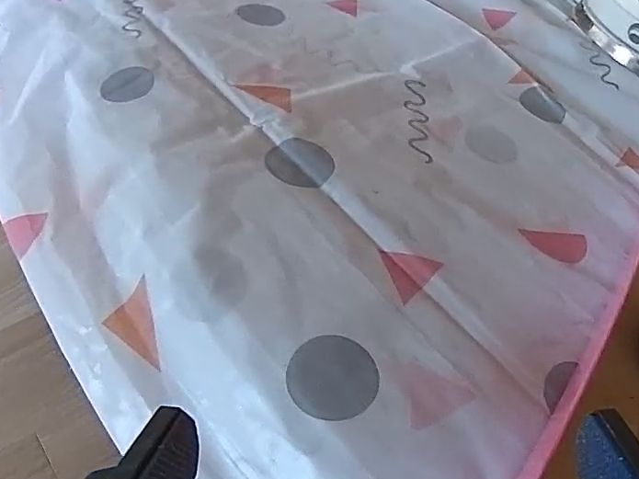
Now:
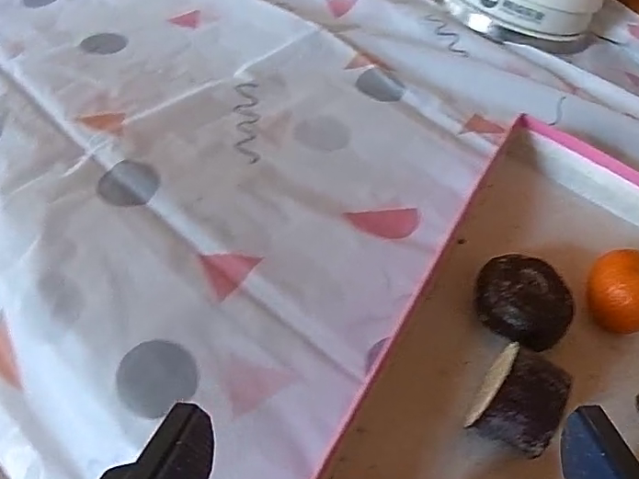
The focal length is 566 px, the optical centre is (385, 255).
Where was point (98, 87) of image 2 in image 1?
[259, 58]
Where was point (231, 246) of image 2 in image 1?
[412, 247]
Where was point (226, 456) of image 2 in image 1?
[400, 469]
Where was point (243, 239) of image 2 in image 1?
[422, 241]
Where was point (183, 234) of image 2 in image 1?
[361, 226]
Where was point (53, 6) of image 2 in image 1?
out of view
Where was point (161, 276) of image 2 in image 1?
[338, 267]
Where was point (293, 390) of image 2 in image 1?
[475, 406]
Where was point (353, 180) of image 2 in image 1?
[525, 197]
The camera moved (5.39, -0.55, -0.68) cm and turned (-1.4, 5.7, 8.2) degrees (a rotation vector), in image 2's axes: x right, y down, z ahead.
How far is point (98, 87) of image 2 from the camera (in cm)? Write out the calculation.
In image 1: (259, 58)
Lens distortion: too large to triangulate
Estimated depth ~ 29.1 cm
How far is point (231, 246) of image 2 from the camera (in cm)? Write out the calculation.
In image 1: (412, 247)
Lens distortion: small
With the camera's turn undone = (412, 247) rotated by (1.4, -5.7, -8.2) degrees = (353, 233)
Parallax in x = 353 - 231 = 122 px
Pixels from centre = 353 - 385 = -32 px
Depth = (focal length * move right - pixels from centre * move ahead) / parallax = (566 * 5.39 - (-32) * (-0.68)) / 122 = (3050.74 - 21.76) / 122 = 3028.98 / 122 = 24.8 cm
